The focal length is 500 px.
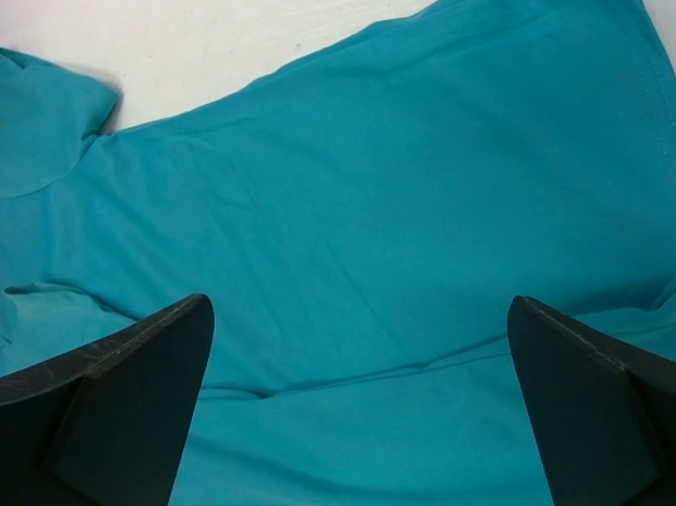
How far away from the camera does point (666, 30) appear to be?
0.810ft

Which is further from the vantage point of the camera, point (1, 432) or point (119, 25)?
point (119, 25)

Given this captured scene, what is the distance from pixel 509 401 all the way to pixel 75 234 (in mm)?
343

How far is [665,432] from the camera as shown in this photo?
0.069 meters

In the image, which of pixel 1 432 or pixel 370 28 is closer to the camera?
pixel 1 432

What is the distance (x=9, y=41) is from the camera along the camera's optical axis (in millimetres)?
431

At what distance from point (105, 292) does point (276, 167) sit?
0.569 feet

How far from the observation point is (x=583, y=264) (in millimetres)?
262

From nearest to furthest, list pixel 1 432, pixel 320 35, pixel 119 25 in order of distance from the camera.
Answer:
pixel 1 432 → pixel 320 35 → pixel 119 25

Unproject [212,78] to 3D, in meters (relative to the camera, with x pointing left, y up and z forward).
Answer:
(0.090, 0.126, 0.354)

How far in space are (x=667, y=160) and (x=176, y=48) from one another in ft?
1.089

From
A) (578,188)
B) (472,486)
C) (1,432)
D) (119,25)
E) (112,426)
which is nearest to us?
(1,432)

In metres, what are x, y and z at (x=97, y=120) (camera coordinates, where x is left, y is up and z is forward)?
(0.186, 0.102, 0.384)

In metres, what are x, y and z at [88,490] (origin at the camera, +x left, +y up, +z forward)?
(0.043, -0.041, 0.087)

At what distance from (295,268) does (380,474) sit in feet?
0.454

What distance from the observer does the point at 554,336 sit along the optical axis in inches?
4.29

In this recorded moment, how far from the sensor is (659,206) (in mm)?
247

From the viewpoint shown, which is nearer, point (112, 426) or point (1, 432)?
point (1, 432)

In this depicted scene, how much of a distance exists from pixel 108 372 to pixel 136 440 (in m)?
0.020

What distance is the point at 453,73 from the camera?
28.7 cm

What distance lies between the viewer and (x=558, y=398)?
0.353ft

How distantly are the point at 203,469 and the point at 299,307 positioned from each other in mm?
134

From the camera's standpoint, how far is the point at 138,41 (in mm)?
378
